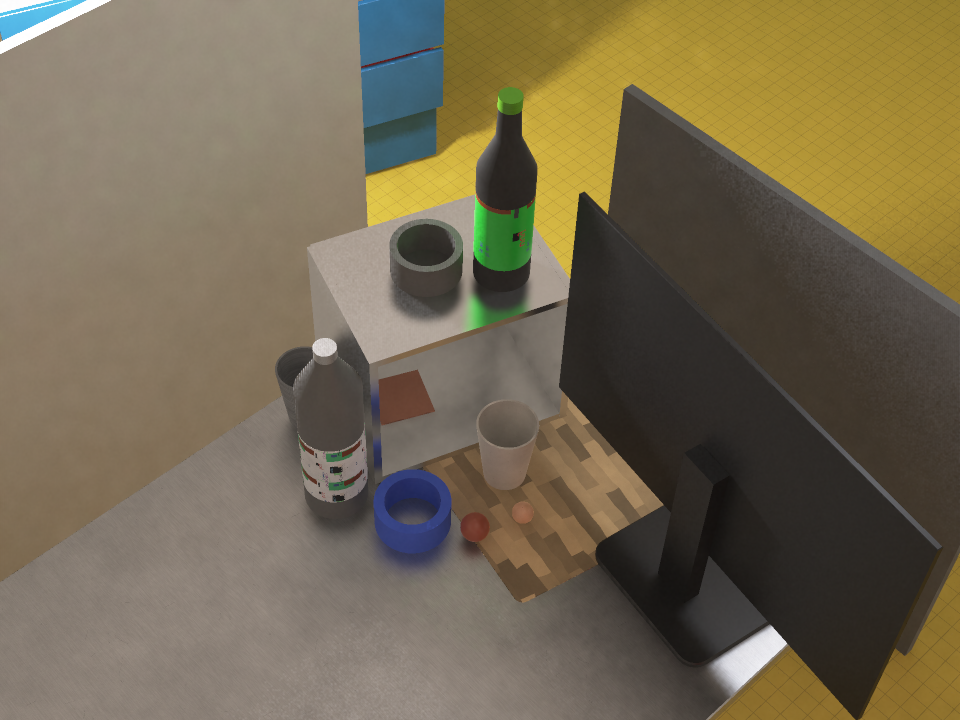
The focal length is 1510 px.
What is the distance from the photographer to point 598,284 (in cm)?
186.1

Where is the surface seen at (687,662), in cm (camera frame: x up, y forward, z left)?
(-38.5, 192.6, -26.4)

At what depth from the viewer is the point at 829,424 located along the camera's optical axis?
8.034 feet

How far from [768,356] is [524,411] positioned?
1.934 ft

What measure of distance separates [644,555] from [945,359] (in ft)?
1.759

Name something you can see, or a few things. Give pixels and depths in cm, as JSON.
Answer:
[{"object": "ball", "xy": [474, 527], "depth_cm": 201.6}, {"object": "cup", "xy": [506, 432], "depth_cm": 210.0}]

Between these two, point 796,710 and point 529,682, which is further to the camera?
point 796,710

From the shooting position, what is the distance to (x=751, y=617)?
1.969 m

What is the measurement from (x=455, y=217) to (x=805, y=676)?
3.573 ft

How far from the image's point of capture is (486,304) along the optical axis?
1968 mm

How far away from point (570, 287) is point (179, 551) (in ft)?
2.072

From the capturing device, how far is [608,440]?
202.6cm

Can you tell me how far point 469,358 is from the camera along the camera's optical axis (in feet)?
7.334

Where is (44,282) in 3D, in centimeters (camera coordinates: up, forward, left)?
(11.3, 220.8, 63.6)

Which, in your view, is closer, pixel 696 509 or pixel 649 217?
pixel 696 509

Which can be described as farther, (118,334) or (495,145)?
(118,334)

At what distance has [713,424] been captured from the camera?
1.767 metres

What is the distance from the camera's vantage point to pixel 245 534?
204.5 cm
